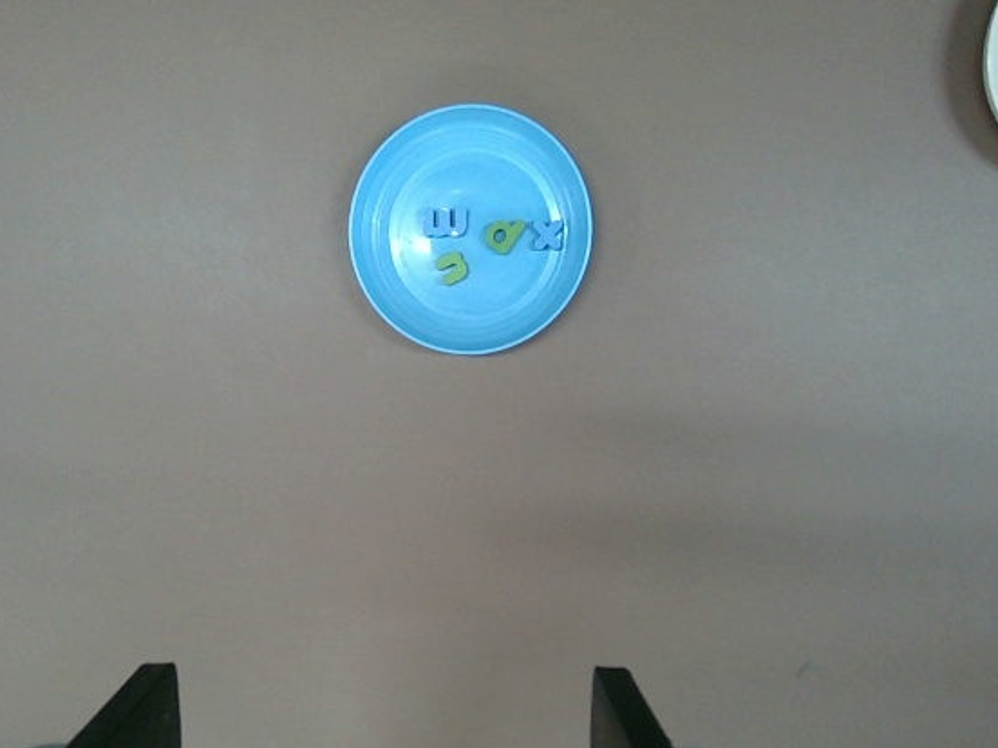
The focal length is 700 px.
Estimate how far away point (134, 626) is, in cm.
66.9
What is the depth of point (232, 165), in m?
0.593
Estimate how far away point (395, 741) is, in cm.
67.8
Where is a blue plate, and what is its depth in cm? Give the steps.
Pixel: (469, 208)
Edge pixels: (470, 105), (470, 353)
Apparent span = 353 − 105 = 248 px
Physical span ≈ 19.8 cm
Depth = focal length × physical span ÷ apparent span = 700 × 19.8 ÷ 248 = 55.9 cm
